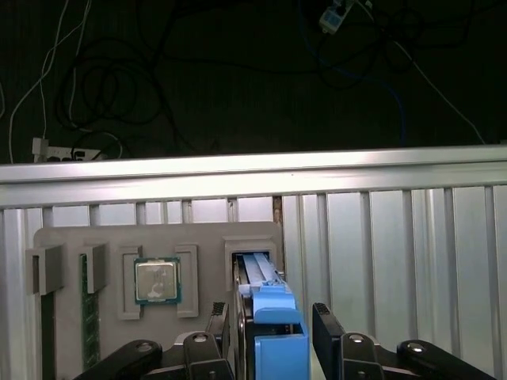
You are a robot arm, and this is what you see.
Dragging both straight at the camera, does the disk reach it after the processor chip located at (158, 281)? -> no
Flicking between left and right images of a stereo camera here, which would appear to jump less: the disk or the processor chip located at (158, 281)? -> the processor chip
Sweeping your eyes left to right across the picture, which one do you see second, the disk or the processor chip located at (158, 281)? -> the disk
If the disk and the processor chip located at (158, 281) were packed in a box in reverse order from how the photo shows them, which side would the disk be on, left or right? -> left
